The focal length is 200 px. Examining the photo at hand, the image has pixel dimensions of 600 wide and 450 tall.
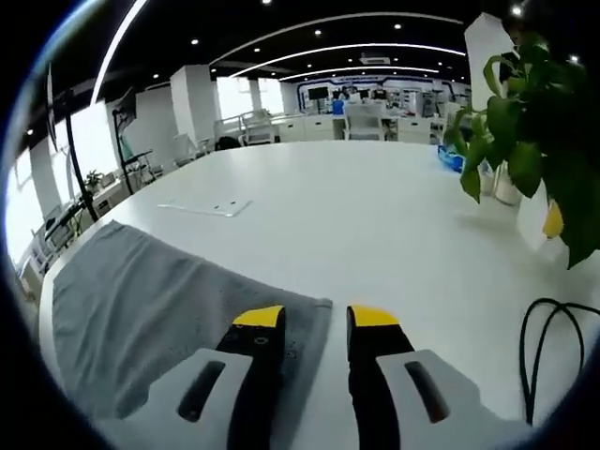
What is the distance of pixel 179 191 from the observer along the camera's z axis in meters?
0.495

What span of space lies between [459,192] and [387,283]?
10.82 inches

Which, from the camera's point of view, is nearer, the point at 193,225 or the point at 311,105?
the point at 193,225

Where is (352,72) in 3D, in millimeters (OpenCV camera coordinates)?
(1363, -4717, 5020)

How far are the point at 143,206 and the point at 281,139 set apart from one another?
8.195 feet

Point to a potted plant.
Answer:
[534,141]

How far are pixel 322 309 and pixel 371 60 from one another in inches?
272.81

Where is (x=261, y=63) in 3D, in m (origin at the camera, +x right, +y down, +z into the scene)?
(-1.421, -4.513, 4.314)

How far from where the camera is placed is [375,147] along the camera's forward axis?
24.55 inches

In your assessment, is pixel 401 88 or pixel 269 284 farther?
pixel 401 88

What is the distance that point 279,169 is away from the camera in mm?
510

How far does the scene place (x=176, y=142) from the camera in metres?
2.799

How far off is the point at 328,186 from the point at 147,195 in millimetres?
662

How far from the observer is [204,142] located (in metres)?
3.274

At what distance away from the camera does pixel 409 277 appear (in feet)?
0.560

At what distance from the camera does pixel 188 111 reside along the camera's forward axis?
3.289m

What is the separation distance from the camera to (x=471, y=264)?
0.536 feet
